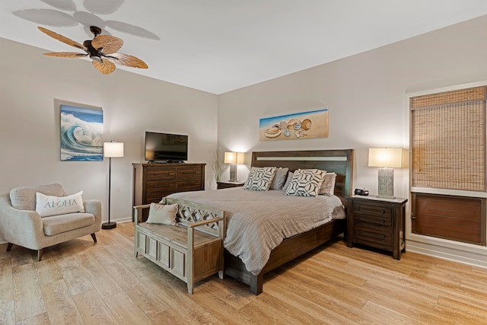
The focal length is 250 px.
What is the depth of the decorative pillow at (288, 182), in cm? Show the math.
Edges: (291, 171), (284, 191)
Real span: about 37.5 cm
Span in the image = sqrt((291 - 284)^2 + (191 - 171)^2) = 21 px
Depth = focal length * real span / span in the image = 250 * 37.5 / 21 = 446.4 cm
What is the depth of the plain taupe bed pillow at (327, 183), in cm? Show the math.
Edges: (329, 172), (325, 195)
Real span: about 35.4 cm
Span in the image = sqrt((329 - 325)^2 + (195 - 172)^2) = 23 px
Depth = focal length * real span / span in the image = 250 * 35.4 / 23 = 384.8 cm
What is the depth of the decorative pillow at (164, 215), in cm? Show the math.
Edges: (148, 213), (177, 213)
Real span: about 35.3 cm
Span in the image = 177 - 148 = 29 px
Depth = focal length * real span / span in the image = 250 * 35.3 / 29 = 304.3 cm
